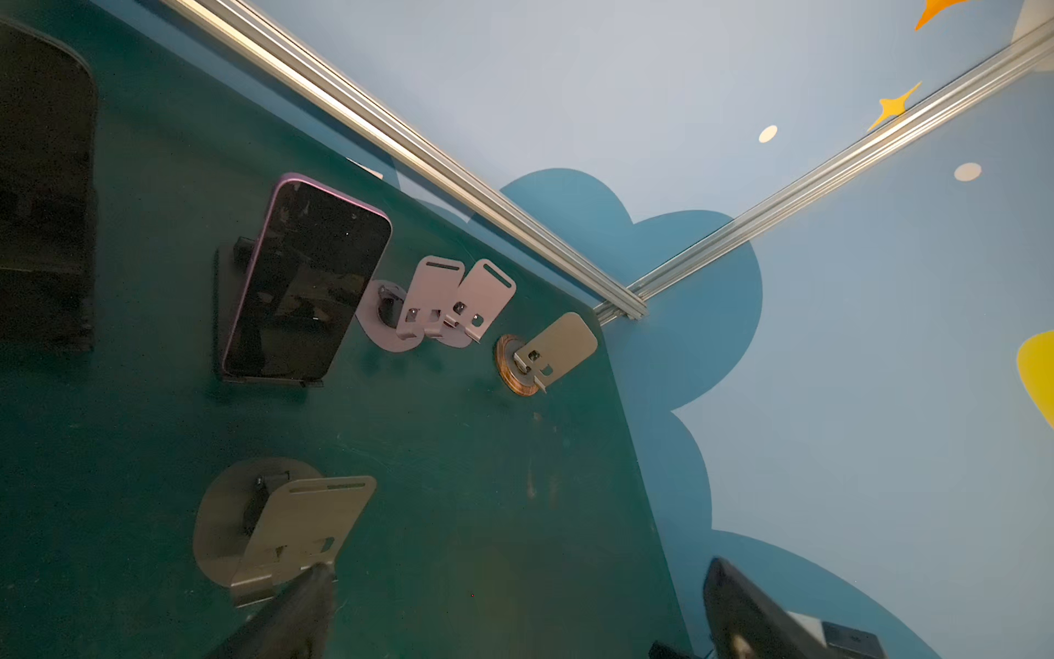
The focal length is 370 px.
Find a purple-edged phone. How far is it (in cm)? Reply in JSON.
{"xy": [324, 236], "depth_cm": 22.8}
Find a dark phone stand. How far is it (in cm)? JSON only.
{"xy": [232, 259], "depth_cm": 30.2}
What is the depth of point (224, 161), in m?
0.338
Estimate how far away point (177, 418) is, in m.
0.245
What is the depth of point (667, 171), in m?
0.563
